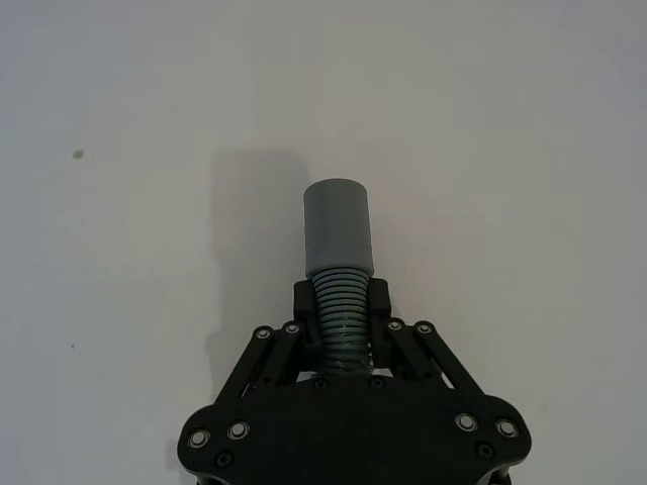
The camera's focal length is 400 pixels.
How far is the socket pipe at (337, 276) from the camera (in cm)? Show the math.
Real size: about 2.7 cm
Edge pixels: (308, 278), (371, 275)
Size in pixels = sqrt((371 - 308)^2 + (278 - 275)^2) = 63 px
Depth = focal length * real size / size in pixels = 400 * 2.7 / 63 = 17.1 cm
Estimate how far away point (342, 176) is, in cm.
20.9
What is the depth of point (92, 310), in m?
0.186
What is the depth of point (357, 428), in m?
0.102
